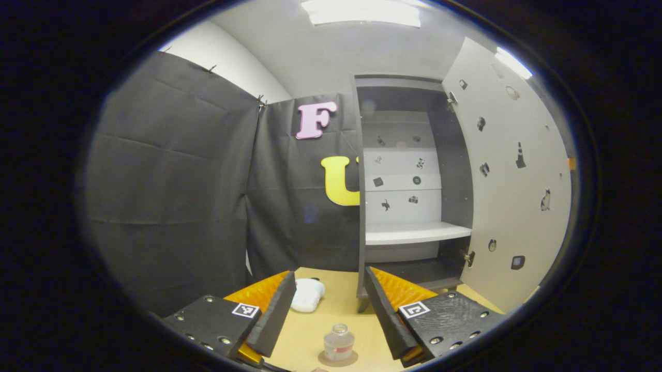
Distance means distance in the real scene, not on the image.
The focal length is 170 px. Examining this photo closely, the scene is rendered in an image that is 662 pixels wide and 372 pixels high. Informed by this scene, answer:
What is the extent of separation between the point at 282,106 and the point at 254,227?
3.645ft

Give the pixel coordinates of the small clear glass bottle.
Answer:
(339,342)

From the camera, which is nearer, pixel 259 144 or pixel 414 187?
pixel 414 187

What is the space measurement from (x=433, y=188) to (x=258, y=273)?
1339 mm

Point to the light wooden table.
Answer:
(305,336)

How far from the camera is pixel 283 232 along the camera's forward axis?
102.1cm

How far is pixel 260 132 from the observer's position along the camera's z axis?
113.6 cm

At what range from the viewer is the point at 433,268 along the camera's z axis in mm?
497

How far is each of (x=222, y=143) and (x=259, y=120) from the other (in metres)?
0.434

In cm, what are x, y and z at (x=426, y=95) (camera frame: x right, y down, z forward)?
(40.9, -44.3, 50.5)

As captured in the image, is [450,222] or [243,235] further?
[243,235]

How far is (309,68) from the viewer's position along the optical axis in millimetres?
1945

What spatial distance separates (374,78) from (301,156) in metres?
0.717

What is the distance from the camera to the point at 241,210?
3.303 feet

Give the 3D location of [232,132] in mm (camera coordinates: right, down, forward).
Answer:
(-694, -449, 977)

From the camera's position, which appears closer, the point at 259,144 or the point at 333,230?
the point at 333,230

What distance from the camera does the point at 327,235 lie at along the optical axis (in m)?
0.973

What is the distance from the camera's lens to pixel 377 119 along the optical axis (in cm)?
77.4

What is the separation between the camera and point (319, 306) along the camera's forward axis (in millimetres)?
522
